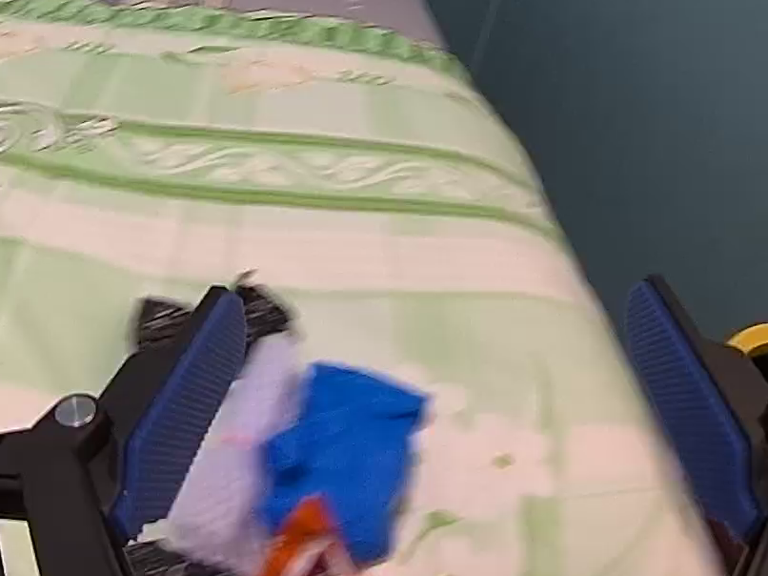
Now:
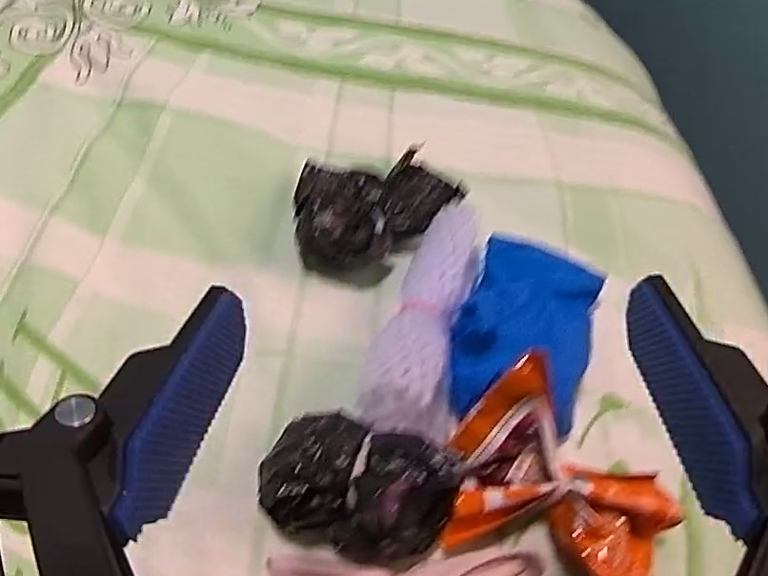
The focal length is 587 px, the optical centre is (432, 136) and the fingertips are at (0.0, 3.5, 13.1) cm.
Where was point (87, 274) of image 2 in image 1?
out of view
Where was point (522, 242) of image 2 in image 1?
[344, 368]
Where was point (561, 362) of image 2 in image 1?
[368, 493]
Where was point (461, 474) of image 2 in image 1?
out of view
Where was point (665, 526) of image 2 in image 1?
out of view
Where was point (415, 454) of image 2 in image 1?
out of view
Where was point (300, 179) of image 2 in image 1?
[139, 312]
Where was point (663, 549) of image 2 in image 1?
out of view
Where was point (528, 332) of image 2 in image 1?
[337, 463]
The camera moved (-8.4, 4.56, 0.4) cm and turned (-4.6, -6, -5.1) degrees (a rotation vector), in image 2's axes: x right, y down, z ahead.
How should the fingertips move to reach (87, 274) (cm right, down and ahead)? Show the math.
Same point in image 1: out of view, so can't triangulate
Depth ≈ 28.3 cm
Right of the camera ≈ -19.5 cm
Down from the camera ≈ 7.8 cm
Offset = (right, down, depth) - fingertips = (-19.5, 7.8, 28.3) - (0.0, 3.5, 13.1) = (-19.5, 4.3, 15.2) cm
If I closed now, would that point be between the fingertips? no
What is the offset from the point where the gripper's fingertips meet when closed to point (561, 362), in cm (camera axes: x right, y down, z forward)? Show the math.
Same point in image 1: (368, 493)
Lens distortion: too large to triangulate
Depth ≈ 27.5 cm
Right of the camera ≈ 6.5 cm
Down from the camera ≈ 11.4 cm
Offset = (right, down, depth) - fingertips = (6.5, 11.4, 27.5) - (0.0, 3.5, 13.1) = (6.5, 7.9, 14.4) cm
If I closed now, would that point be between the fingertips? no
